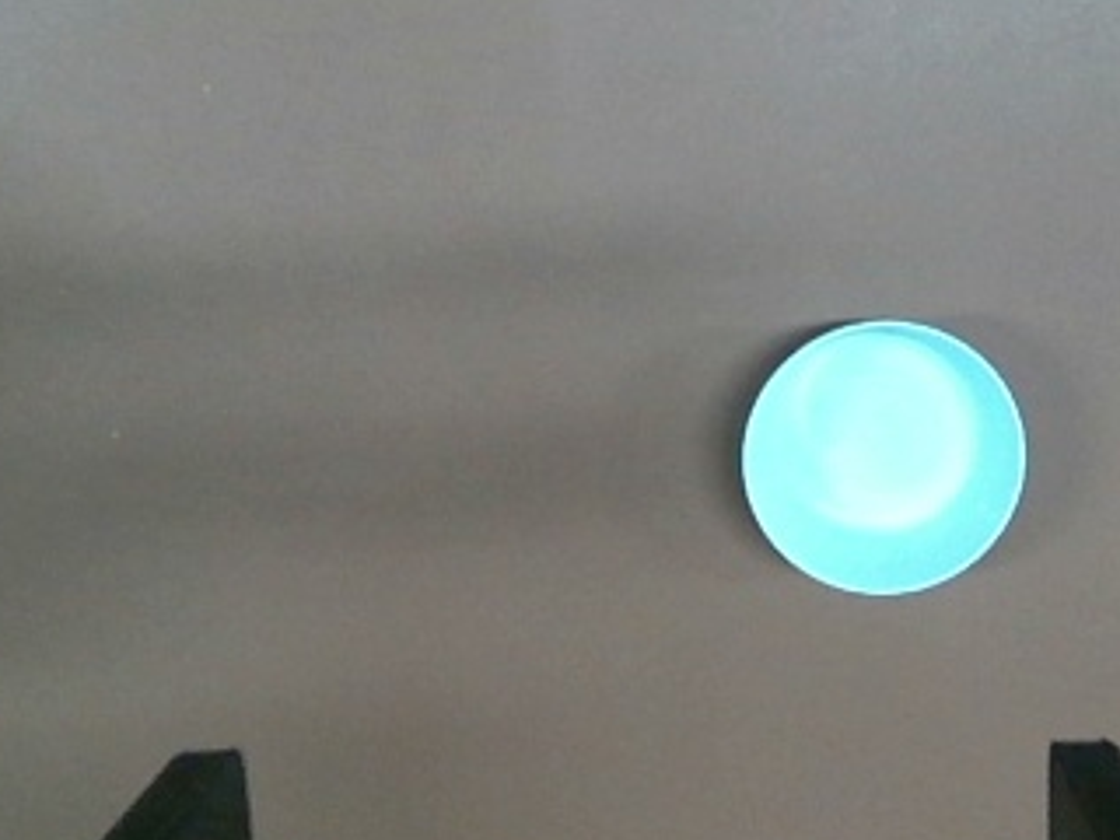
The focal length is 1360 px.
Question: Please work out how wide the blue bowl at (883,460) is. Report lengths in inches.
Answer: 4.8 in.

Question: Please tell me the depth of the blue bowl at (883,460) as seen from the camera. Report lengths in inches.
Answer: 23.8 in.

